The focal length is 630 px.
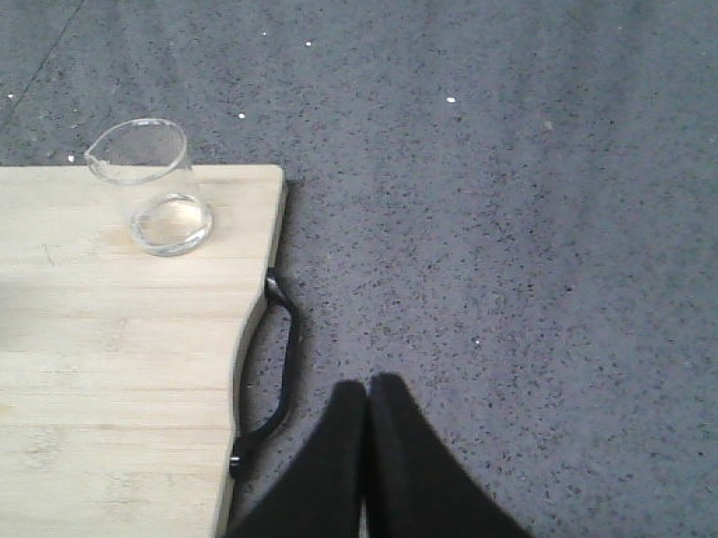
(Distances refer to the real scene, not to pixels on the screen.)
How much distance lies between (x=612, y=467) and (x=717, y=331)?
0.320 ft

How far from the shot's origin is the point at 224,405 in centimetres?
29.1

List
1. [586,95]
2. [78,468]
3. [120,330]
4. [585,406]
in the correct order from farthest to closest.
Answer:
[586,95], [120,330], [585,406], [78,468]

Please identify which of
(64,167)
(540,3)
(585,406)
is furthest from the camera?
(540,3)

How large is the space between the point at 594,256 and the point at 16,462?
30.3cm

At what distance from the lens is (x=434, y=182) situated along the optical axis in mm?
401

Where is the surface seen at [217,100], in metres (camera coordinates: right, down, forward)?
(-0.105, -0.125, 0.471)

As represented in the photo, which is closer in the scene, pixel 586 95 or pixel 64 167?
pixel 64 167

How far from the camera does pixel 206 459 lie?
0.905 ft

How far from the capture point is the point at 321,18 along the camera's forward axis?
0.537 metres

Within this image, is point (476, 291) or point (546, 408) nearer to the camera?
point (546, 408)

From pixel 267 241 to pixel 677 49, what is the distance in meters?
0.353

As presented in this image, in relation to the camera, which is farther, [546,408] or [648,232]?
[648,232]

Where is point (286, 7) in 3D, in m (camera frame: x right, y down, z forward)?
(-0.063, -0.229, 0.553)

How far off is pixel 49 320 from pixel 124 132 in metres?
0.103

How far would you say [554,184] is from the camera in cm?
39.4

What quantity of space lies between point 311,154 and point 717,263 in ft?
0.834

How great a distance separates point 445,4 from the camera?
21.22 inches

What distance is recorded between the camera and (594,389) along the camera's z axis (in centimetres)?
30.4

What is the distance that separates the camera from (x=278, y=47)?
513mm

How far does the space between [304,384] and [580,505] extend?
0.445 feet

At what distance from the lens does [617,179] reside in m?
0.393

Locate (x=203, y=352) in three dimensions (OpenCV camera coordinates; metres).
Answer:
(-0.075, 0.040, 0.311)
